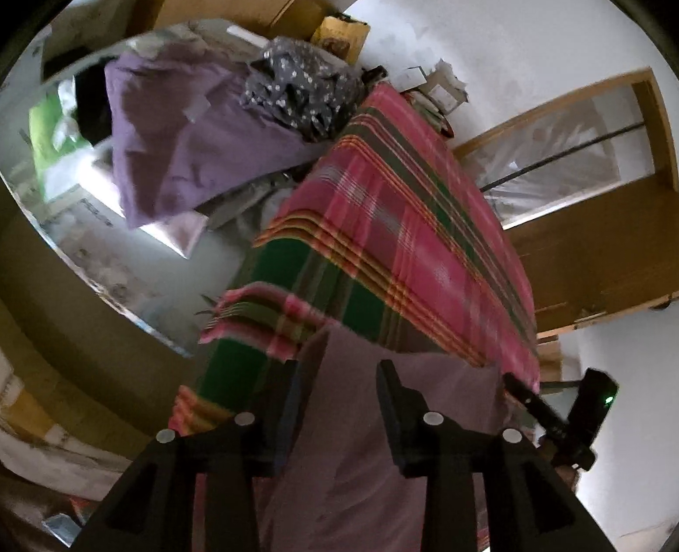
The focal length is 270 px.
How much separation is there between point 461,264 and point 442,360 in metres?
0.181

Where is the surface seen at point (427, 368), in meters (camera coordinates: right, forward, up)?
(0.068, 0.189, -0.070)

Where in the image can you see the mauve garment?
[386,449]

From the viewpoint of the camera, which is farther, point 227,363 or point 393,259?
point 393,259

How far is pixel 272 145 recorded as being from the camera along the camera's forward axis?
29.4 cm

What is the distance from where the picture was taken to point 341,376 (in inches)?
5.37

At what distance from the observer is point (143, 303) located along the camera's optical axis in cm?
19.4

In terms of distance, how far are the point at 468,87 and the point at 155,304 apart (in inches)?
57.16

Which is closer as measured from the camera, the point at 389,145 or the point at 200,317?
the point at 200,317

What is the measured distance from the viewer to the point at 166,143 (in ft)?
0.650

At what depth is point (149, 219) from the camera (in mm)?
188

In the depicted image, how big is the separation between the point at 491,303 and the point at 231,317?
392mm

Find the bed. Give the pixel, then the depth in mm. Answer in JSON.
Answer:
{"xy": [408, 216], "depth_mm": 276}

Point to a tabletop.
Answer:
(103, 261)

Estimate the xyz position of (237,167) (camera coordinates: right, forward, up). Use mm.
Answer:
(-110, 261, 120)

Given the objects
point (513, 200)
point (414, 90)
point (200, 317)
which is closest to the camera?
point (200, 317)

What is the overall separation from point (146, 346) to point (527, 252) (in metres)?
1.982

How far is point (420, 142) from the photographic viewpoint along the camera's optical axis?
39.0 cm

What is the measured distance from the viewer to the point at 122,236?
0.193 metres

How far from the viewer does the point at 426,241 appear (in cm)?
28.6
